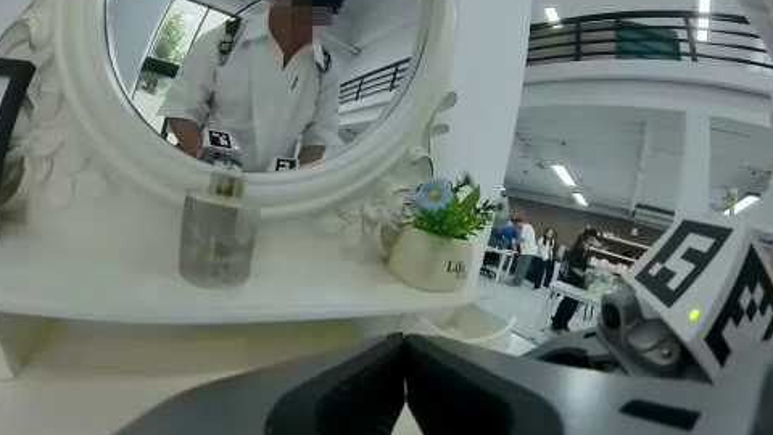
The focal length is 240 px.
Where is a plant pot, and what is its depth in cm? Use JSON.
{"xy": [429, 261], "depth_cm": 31.5}
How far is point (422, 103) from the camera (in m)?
0.365
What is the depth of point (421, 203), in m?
0.249
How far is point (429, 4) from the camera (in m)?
0.358
